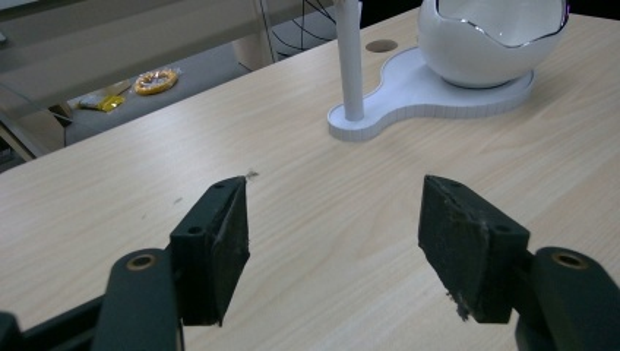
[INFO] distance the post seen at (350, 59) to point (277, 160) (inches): 5
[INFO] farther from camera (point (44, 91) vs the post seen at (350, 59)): point (44, 91)
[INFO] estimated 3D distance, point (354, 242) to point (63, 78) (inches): 54
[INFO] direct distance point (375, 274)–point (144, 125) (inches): 14
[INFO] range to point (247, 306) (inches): 8
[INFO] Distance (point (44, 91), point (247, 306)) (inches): 54
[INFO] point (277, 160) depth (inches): 13
